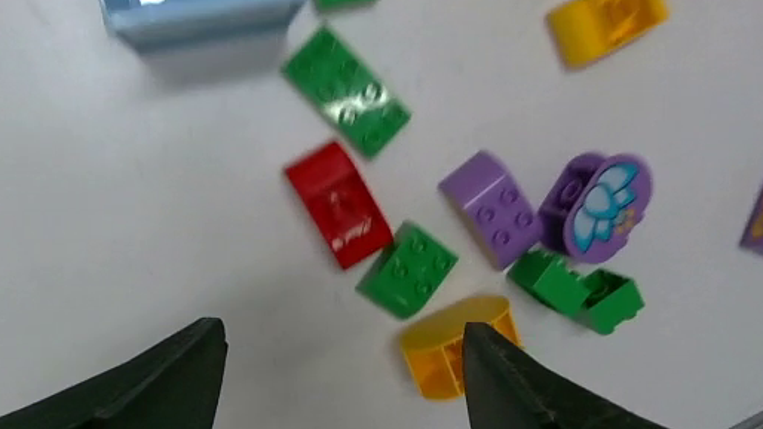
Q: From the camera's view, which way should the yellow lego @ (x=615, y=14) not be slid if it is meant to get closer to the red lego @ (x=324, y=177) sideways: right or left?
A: right
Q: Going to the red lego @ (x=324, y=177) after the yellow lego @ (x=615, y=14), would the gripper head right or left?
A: left
